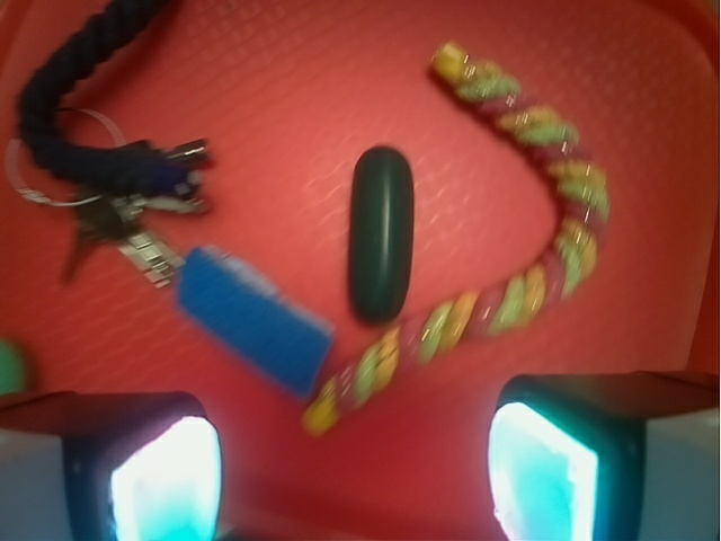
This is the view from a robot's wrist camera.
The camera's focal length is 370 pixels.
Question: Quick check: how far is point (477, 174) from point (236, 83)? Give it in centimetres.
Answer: Roughly 12.0 centimeters in a straight line.

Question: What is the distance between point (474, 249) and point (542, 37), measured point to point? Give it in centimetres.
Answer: ~10.9 centimeters

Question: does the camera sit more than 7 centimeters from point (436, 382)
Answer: Yes

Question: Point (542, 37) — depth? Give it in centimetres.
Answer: Looks like 16.9 centimeters.

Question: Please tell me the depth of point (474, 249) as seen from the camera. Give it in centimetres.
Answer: It's roughly 16.9 centimeters from the lens.

